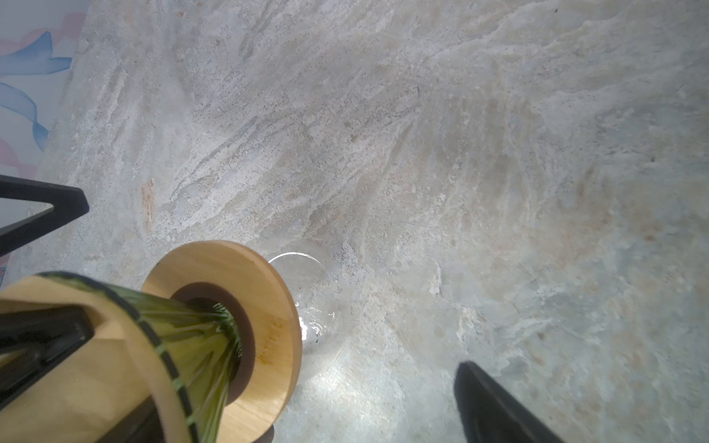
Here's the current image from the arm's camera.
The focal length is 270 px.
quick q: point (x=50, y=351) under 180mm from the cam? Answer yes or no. yes
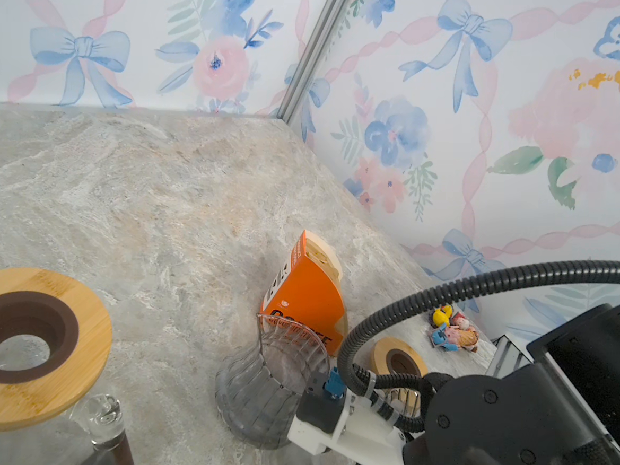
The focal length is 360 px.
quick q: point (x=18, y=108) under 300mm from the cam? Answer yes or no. no
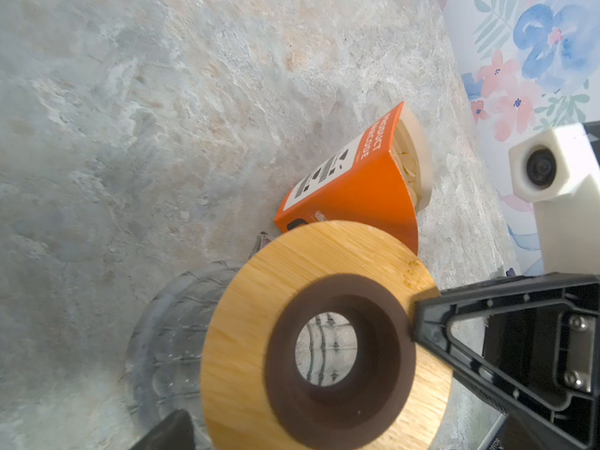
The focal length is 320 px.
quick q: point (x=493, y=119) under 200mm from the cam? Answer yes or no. no
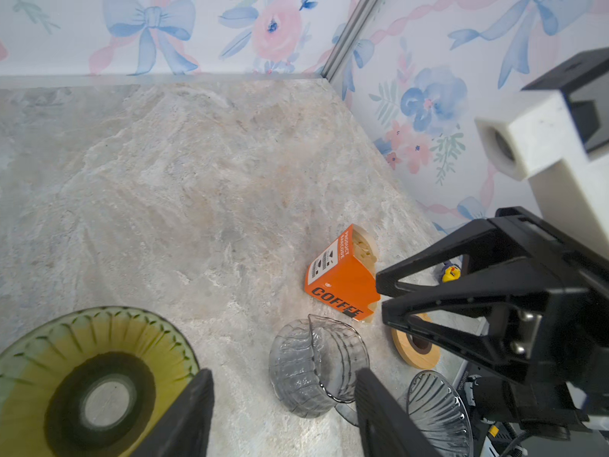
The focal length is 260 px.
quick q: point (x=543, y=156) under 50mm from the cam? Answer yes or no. no
